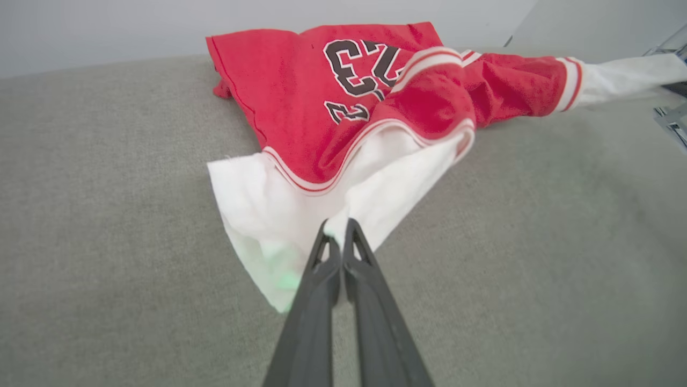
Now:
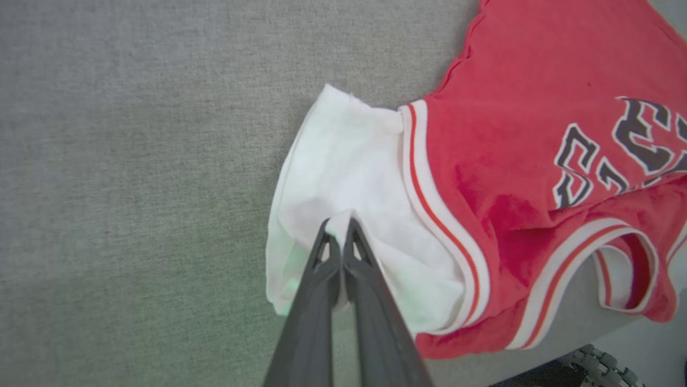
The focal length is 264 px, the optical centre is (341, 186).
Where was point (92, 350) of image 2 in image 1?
out of view
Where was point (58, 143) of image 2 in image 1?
out of view
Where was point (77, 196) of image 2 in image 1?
out of view
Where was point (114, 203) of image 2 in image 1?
out of view
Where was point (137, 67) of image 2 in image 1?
[160, 326]
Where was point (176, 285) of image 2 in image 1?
out of view
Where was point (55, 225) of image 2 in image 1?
out of view
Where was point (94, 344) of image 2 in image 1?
out of view
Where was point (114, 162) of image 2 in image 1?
out of view
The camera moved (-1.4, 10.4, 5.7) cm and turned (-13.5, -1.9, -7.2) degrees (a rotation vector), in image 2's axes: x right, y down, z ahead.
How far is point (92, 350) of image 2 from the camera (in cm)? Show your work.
In image 1: out of view, so can't triangulate
Depth ~ 12.2 cm
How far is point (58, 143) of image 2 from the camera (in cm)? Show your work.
In image 1: out of view, so can't triangulate
Depth ~ 12.9 cm
